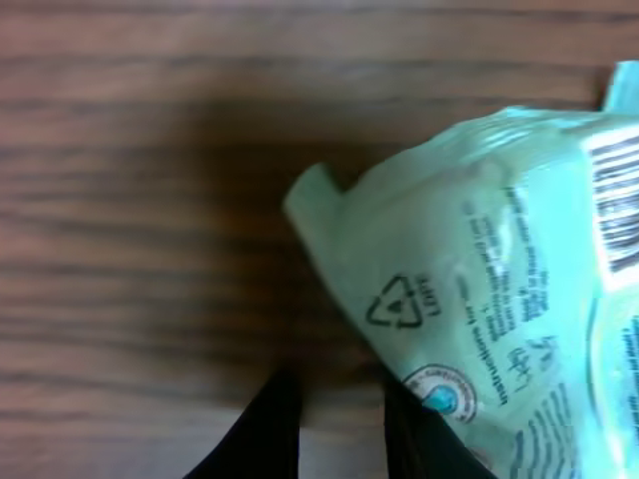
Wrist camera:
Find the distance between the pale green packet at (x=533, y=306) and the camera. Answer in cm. roughly 7.4 centimetres
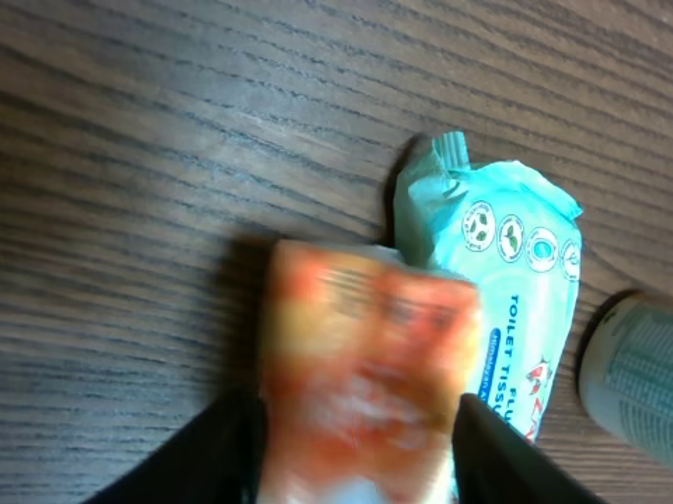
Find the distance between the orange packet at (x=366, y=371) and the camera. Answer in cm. roughly 9.8 centimetres
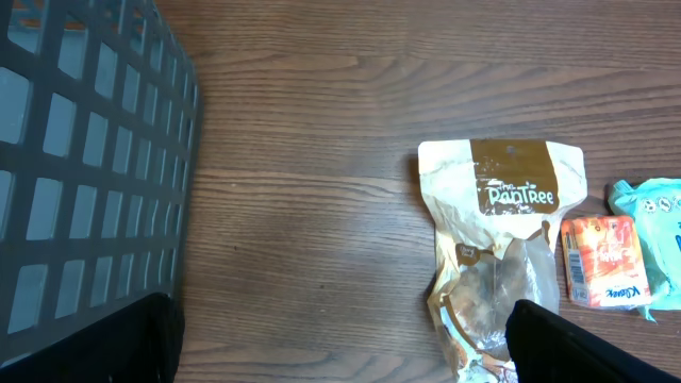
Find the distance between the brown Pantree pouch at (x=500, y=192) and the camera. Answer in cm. roughly 27.2 centimetres
